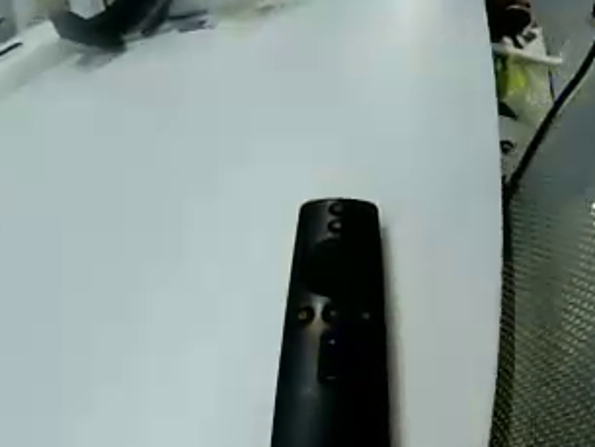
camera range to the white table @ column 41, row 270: 20 cm.
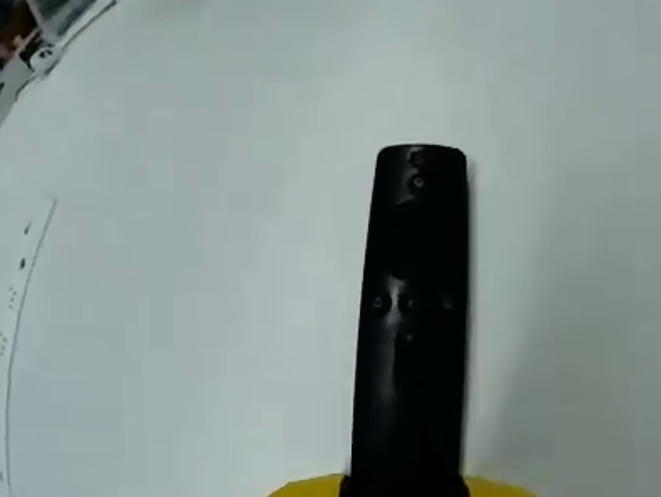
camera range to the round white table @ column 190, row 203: 18 cm.
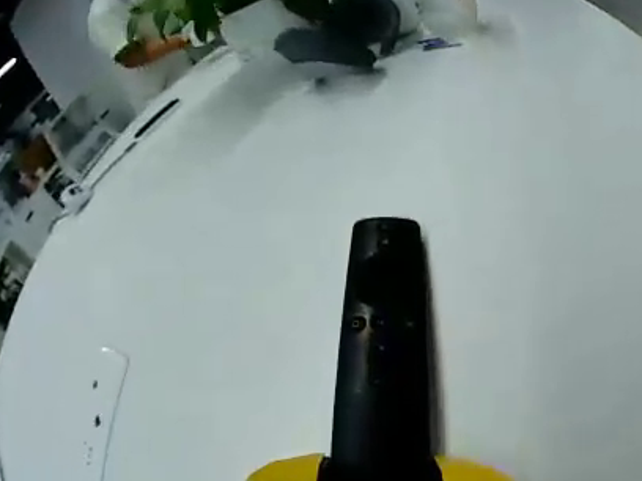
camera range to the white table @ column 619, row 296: 12 cm.
